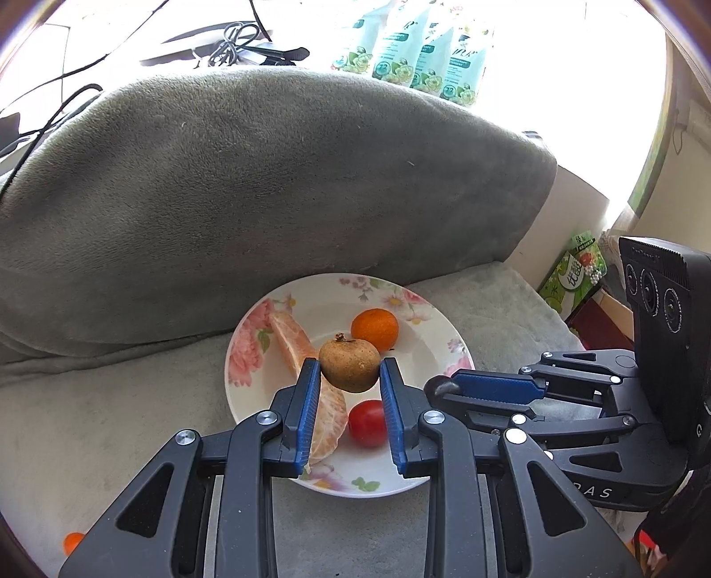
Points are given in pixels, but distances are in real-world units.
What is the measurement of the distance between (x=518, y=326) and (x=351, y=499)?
259 millimetres

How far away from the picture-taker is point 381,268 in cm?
25.9

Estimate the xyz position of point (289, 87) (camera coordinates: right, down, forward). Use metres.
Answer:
(-0.033, -0.112, 0.114)

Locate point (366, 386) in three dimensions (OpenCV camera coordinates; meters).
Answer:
(0.007, 0.041, 0.118)

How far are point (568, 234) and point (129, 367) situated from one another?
31.70 inches

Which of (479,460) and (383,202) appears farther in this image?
(383,202)

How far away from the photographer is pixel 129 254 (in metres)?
0.114

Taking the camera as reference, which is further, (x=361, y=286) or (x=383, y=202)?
(x=361, y=286)

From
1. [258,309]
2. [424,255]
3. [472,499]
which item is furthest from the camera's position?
[424,255]

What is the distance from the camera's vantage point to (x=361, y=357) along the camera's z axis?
0.117 metres

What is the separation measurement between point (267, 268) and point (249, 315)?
37 mm

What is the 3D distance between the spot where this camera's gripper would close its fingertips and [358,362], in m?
0.017

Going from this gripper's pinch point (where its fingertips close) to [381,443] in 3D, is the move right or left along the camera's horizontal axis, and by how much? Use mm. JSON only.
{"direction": "right", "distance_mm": 20}

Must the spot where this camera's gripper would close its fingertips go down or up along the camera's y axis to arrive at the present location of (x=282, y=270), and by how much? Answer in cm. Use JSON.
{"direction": "up", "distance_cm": 5.4}

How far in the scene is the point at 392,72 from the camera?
0.912 feet

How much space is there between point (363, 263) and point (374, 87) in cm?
14.9

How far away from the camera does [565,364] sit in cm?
13.1

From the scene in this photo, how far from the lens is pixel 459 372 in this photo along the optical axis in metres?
0.154

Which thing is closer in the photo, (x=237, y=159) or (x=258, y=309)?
(x=237, y=159)

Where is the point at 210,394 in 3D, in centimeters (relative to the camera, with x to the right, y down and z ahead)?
(-10.1, 7.2, 17.0)

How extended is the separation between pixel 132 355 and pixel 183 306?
7.5cm

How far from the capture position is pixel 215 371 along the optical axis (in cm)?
18.3

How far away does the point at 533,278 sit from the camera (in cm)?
56.1

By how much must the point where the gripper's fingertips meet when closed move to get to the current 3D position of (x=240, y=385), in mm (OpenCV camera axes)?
(-69, 22, 25)

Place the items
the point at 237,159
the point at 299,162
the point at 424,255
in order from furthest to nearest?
the point at 424,255 > the point at 299,162 > the point at 237,159

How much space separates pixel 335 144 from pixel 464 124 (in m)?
0.115

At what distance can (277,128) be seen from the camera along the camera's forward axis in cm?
12.1
